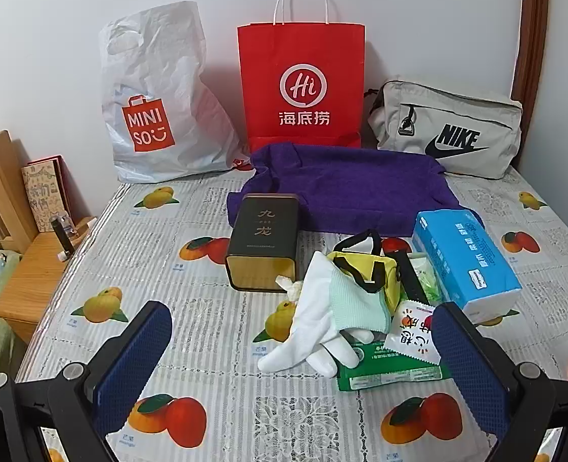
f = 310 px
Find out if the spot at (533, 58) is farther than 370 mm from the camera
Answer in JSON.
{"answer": true}
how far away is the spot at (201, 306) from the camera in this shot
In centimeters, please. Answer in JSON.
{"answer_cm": 35.8}
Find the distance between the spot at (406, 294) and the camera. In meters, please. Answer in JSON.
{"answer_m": 0.328}
